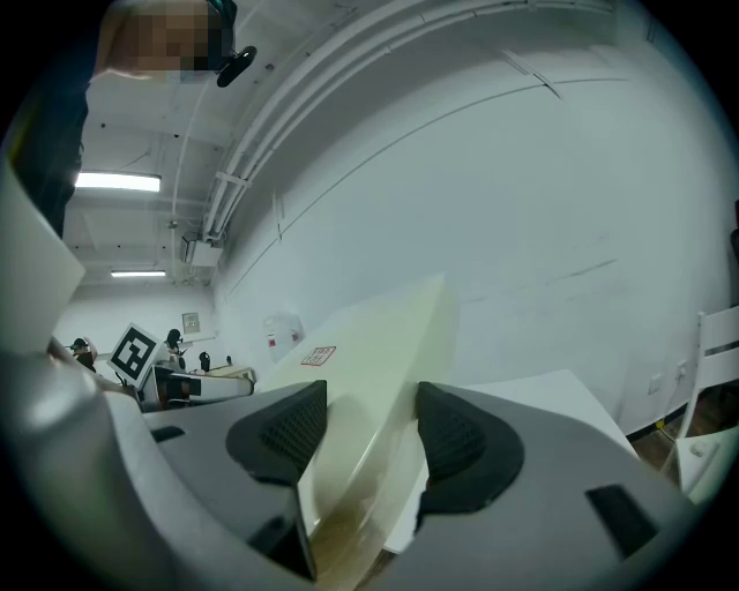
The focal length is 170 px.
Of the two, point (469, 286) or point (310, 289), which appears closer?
point (469, 286)

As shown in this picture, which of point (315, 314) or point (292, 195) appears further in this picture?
point (292, 195)

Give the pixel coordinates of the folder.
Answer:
(374, 336)

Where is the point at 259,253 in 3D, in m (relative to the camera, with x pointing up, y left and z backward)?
(0.549, 1.429, -1.963)

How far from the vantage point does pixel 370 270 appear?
1084mm

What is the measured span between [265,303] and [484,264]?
2.173 meters

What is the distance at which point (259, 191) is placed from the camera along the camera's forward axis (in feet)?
6.645

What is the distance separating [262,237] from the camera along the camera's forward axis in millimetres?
1908

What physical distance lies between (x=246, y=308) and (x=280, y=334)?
4.614 feet

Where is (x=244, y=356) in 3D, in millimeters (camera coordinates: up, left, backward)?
(-1048, 2243, -2589)

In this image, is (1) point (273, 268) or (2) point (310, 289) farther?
(1) point (273, 268)

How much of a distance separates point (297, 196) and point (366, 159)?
0.826 m

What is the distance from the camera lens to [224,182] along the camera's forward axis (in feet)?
4.189

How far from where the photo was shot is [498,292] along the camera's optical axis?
704mm

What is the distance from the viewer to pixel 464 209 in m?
0.759

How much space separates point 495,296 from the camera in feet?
2.333

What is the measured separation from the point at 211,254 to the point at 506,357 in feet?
14.143

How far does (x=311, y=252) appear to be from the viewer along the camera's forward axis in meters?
1.392
